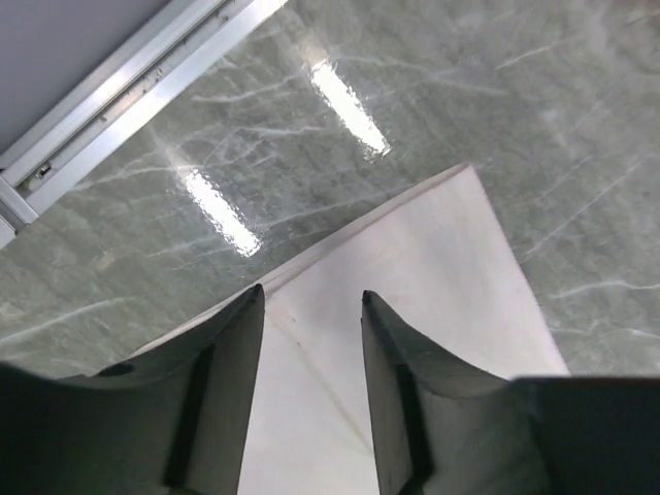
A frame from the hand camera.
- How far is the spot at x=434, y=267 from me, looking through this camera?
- 23.9 centimeters
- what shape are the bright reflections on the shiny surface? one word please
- rectangular
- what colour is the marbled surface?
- it's a greyish green with pale veins.
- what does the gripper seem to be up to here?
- it looks like it's about to grab or fold a piece of cloth.
